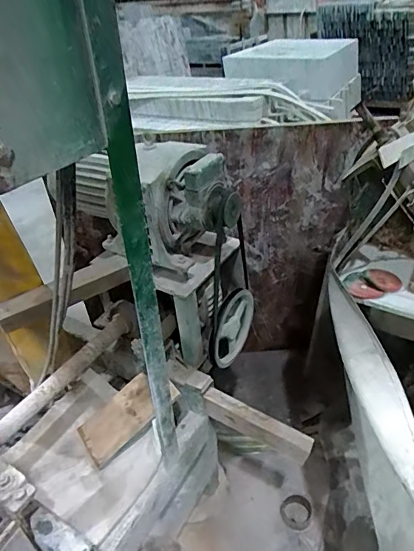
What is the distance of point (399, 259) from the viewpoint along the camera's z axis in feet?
3.43

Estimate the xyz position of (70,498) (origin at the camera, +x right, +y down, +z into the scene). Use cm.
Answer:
(-28.6, 46.8, 86.6)

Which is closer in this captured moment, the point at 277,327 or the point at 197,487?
the point at 197,487

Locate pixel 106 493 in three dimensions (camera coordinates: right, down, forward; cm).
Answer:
(-21.7, 47.1, 89.1)

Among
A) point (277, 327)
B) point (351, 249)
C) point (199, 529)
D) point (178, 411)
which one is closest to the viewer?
point (351, 249)

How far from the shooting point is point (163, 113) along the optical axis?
5.705 ft

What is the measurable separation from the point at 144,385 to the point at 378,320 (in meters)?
0.61

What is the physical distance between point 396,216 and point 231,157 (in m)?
0.45

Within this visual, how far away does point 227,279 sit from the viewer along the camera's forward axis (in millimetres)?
1155

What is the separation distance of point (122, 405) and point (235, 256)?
484 mm

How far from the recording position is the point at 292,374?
168.6cm

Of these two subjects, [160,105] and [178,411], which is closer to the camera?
[178,411]

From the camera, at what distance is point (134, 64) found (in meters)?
2.40

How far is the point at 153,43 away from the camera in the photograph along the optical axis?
94.64 inches

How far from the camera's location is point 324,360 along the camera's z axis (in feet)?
5.06

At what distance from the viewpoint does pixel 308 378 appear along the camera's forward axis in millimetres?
1607

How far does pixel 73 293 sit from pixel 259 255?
67.8cm

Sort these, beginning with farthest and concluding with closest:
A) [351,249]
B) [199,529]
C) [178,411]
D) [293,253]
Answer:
[293,253], [199,529], [178,411], [351,249]

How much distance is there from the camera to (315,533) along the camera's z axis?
1.17 metres

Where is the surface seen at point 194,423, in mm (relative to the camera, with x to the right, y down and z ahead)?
(-31, 371, 1036)

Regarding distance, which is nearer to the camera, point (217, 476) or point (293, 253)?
point (217, 476)

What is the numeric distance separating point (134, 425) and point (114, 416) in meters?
0.07

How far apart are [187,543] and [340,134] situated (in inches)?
47.97
